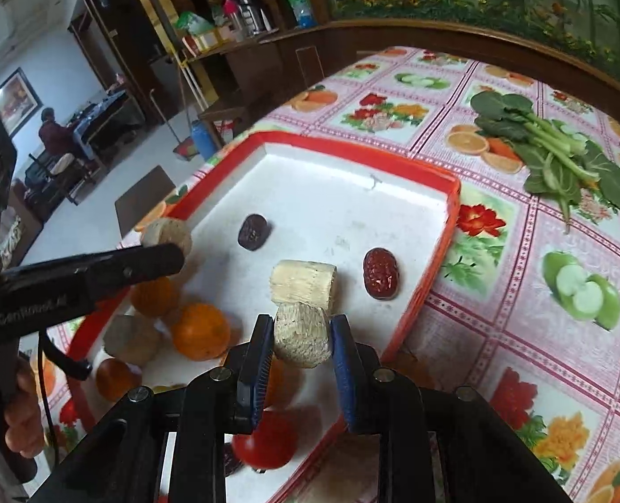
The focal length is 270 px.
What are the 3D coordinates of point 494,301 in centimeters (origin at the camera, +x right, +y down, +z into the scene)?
(11.3, 3.0, 13.8)

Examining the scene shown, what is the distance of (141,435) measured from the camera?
0.152 feet

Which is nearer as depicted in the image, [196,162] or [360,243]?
[360,243]

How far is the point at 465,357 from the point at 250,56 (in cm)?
152.2

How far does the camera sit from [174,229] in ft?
0.504

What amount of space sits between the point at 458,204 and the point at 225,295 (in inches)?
6.57

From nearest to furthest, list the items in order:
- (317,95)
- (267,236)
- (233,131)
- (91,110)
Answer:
(267,236)
(317,95)
(233,131)
(91,110)

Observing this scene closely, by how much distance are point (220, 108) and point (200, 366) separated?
1.450 metres

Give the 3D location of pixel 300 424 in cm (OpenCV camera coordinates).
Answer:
(-0.4, 9.3, 12.6)

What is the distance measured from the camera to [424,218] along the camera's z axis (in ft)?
0.603

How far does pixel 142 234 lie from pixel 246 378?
128 mm

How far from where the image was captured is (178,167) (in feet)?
6.373

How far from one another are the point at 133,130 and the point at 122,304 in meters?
3.966

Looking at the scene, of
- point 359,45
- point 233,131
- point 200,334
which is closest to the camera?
point 200,334

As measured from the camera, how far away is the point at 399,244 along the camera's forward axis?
0.580 feet

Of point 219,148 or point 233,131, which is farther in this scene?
point 219,148

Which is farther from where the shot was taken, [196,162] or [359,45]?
[196,162]

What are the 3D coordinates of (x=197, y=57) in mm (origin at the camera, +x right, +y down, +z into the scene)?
(-709, -1261, 1324)

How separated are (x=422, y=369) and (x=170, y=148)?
2.740 meters

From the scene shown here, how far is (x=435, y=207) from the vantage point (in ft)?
0.609

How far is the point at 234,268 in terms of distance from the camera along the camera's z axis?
0.648 feet

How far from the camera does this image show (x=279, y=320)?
0.112 metres

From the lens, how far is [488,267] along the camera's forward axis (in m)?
0.151
